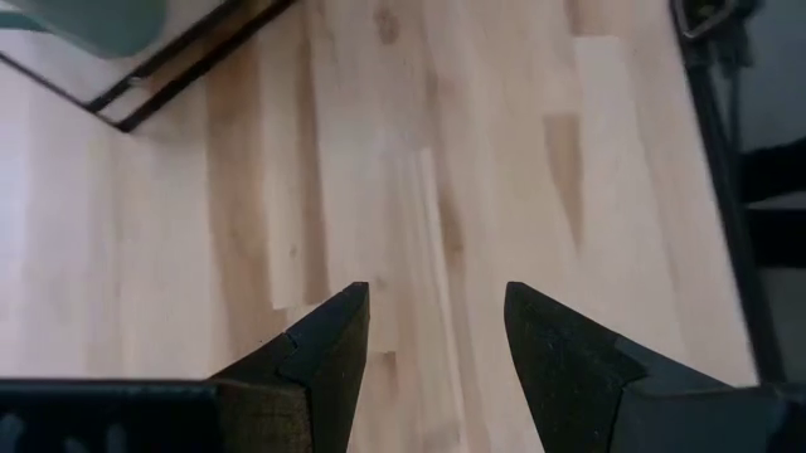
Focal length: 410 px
### How far does the olive green mug at (x=113, y=27) sit to either side of the jaws? I need it in m.
left 0.196

### How far do you have to raise or lower the gripper, in its own frame, to point straight at the olive green mug at (x=113, y=27)? I need it in m.
up 0.089

